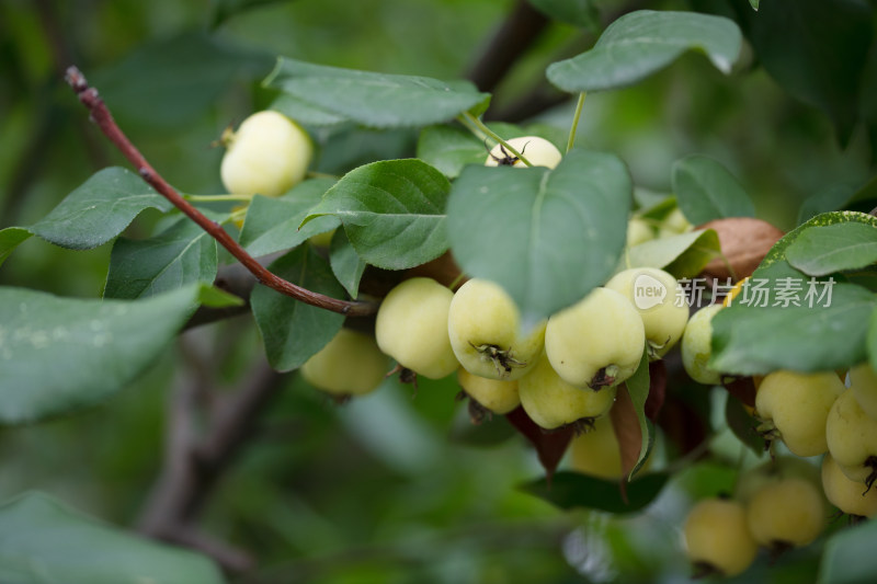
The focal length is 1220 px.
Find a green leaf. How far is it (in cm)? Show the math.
Location: (375, 95)
Opposite edges: (265, 80), (482, 106)
Span in pixels = √((482 - 265)² + (106 - 80)²) = 219 px
Real span ≈ 4.7 cm
Distance = focal length · real span / span in pixels = 1220 · 4.7 / 219 = 26.2 cm
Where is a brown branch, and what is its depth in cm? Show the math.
Location: (195, 214)
Opposite edges: (66, 78), (366, 315)
Span in pixels = √((366 - 66)² + (315 - 78)²) = 382 px
Real span ≈ 8.0 cm
Distance = focal length · real span / span in pixels = 1220 · 8.0 / 382 = 25.5 cm
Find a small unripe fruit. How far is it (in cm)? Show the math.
Location: (595, 340)
Opposite edges: (555, 369), (638, 312)
Span in pixels = √((638 - 555)² + (369 - 312)²) = 101 px
Real span ≈ 2.1 cm
Distance = focal length · real span / span in pixels = 1220 · 2.1 / 101 = 25.4 cm
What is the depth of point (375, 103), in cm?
25.7
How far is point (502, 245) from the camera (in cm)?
22.6
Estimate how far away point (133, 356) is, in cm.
23.2
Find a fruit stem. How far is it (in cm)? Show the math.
Location: (490, 135)
Opposite edges: (462, 115), (532, 164)
Span in pixels = √((532 - 462)² + (164 - 115)²) = 85 px
Real span ≈ 2.0 cm
Distance = focal length · real span / span in pixels = 1220 · 2.0 / 85 = 28.7 cm
